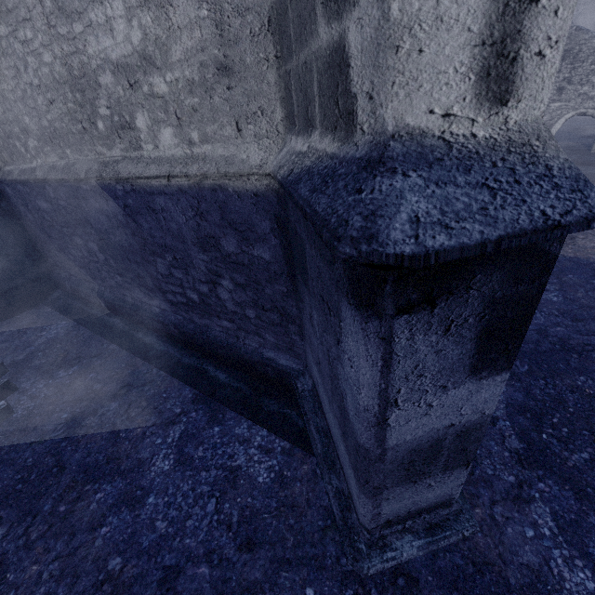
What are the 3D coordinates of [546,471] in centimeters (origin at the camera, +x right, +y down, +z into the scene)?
(209, 147, 250)

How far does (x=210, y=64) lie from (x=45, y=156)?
3.59 metres

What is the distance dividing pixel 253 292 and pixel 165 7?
7.01 feet

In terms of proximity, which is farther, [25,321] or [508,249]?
[25,321]

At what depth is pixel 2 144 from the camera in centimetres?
472

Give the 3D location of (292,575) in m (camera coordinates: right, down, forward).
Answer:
(-0.04, 1.99, 2.14)

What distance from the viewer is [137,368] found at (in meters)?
4.16

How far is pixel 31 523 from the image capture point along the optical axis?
8.61 feet

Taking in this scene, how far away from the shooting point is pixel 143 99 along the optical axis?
252cm

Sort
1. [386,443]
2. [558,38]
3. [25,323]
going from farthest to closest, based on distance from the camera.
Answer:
[25,323] → [386,443] → [558,38]

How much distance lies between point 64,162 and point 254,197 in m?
3.32

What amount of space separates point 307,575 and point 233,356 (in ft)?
7.16

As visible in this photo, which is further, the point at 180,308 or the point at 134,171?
the point at 180,308

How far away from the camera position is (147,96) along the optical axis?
248 cm

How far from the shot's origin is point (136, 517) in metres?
2.57

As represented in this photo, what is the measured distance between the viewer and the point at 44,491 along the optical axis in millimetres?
2855

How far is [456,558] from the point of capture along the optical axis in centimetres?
211

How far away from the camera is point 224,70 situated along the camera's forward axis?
1983mm

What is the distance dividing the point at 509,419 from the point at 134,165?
448cm

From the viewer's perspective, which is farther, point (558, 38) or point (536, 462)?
point (536, 462)

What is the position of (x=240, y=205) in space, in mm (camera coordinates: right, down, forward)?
(-443, -709, 2303)

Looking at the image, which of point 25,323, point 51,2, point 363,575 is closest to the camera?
point 363,575

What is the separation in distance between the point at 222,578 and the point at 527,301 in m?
2.68
